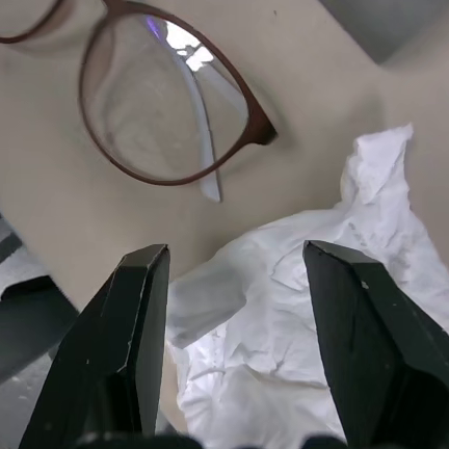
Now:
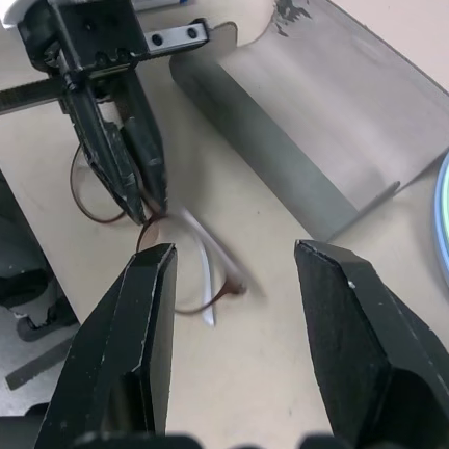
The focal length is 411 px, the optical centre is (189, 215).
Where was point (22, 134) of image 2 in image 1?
out of view
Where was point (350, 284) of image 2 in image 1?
on the gripper
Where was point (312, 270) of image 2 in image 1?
on the gripper
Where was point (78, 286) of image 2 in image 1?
out of view
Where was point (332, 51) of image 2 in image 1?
out of view
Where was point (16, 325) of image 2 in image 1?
out of view
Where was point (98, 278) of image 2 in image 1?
[27, 145]
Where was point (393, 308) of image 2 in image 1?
on the gripper
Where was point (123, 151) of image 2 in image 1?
moved
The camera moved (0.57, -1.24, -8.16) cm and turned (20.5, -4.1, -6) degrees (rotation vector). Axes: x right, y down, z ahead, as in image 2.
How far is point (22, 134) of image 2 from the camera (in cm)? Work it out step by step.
Match in image 1: out of view, so can't triangulate
Depth ≈ 25.0 cm
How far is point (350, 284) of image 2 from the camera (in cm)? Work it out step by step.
Match in image 1: it moves with the camera, so can't triangulate
Depth ≈ 7.3 cm
